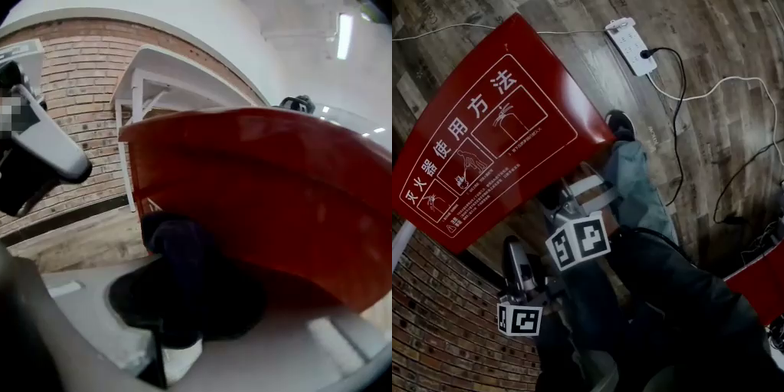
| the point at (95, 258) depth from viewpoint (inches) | 17.3 |
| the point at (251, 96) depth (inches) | 57.1 |
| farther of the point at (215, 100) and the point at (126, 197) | point at (126, 197) |
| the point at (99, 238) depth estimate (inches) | 21.6 |
